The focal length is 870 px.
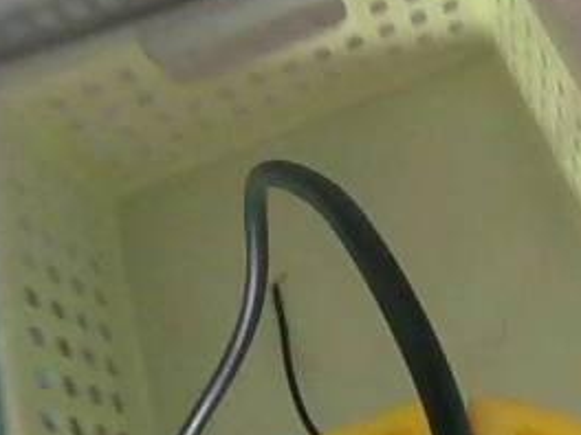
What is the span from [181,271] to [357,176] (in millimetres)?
85

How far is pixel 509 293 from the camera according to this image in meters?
0.341

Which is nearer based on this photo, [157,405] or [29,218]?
[29,218]

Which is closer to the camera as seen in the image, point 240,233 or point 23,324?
point 23,324

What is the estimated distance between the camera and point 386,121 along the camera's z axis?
387 millimetres

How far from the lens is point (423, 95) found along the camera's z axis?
0.386m

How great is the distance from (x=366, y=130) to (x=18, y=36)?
21.3 centimetres

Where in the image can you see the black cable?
(397, 317)

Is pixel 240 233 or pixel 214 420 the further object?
pixel 240 233

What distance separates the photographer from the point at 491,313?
0.340 meters

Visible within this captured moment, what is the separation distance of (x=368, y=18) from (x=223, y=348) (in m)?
0.148

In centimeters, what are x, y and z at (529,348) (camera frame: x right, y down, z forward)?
(9.2, 5.1, 33.0)

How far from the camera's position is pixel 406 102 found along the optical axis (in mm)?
387

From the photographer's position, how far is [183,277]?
0.387m

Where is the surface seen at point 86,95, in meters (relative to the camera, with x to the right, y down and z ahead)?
(-0.079, -0.049, 0.358)

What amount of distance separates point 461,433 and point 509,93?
0.315 meters

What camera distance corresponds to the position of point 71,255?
362mm

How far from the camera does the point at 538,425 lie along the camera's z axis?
82mm
